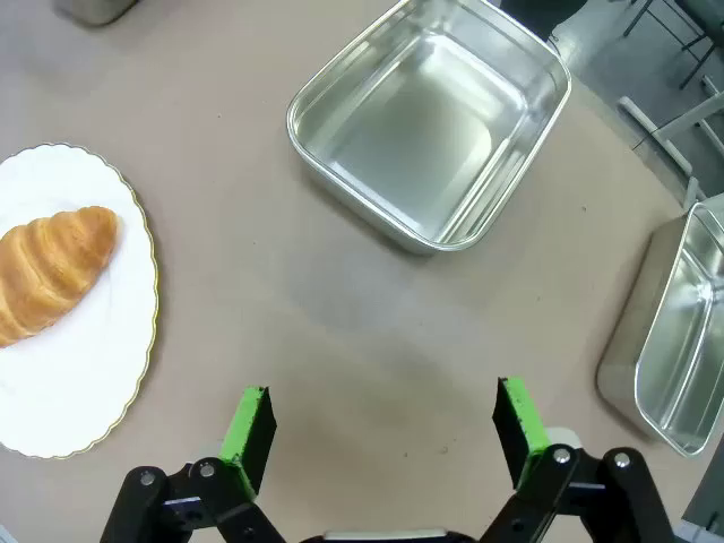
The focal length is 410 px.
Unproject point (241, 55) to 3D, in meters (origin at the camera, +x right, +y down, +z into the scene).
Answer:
(-0.088, -0.163, 0.260)

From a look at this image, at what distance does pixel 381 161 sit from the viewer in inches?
10.27

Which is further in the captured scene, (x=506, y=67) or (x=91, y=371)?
(x=506, y=67)

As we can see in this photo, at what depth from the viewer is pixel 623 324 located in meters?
0.260

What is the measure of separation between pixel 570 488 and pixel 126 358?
235 mm

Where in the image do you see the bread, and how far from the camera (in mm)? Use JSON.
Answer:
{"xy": [51, 277], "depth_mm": 188}

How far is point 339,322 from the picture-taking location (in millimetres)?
245

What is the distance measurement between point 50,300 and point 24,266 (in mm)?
26

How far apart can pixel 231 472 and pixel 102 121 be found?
0.271m

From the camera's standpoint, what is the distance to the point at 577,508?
0.084 metres

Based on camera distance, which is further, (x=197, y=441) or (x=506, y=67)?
(x=506, y=67)

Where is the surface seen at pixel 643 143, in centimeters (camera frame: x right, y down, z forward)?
(112.3, -54.7, 130.9)

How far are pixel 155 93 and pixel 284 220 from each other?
0.461 feet

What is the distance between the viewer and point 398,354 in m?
0.247

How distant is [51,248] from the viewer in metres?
0.189

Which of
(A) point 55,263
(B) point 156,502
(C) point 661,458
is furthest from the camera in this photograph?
(C) point 661,458

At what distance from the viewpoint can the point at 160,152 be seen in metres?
0.243

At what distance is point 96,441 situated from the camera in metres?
0.205
